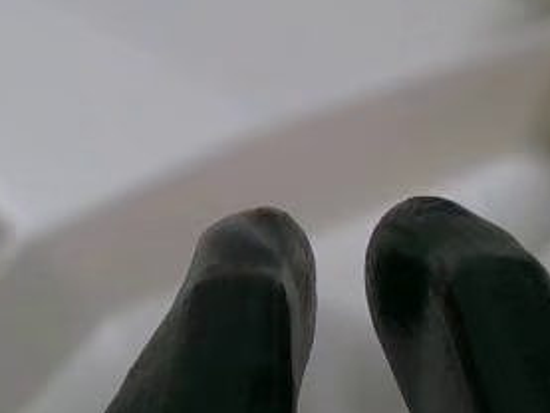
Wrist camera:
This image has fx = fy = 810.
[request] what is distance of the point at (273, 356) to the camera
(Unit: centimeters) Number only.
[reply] 7
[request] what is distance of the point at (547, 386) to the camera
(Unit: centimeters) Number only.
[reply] 6
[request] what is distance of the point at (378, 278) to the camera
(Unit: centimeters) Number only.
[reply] 9
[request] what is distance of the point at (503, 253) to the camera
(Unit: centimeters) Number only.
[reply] 8
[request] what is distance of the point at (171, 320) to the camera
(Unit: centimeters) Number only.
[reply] 7
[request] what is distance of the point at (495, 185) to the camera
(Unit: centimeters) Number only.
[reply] 14
